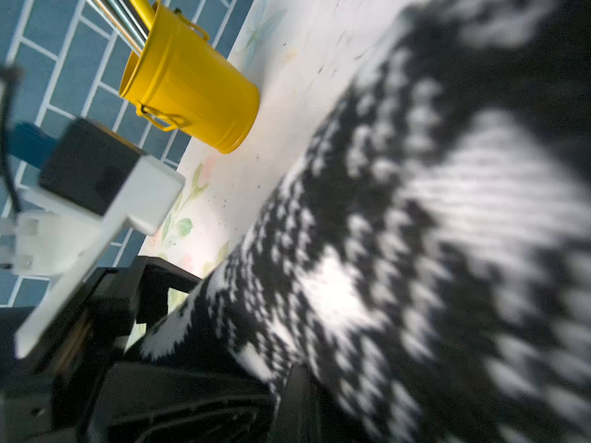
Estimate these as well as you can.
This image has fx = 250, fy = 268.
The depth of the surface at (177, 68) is 241 mm.
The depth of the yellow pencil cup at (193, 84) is 253 mm.
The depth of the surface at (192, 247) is 316 mm.
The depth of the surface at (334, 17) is 248 mm.
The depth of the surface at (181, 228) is 355 mm.
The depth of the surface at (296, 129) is 240 mm.
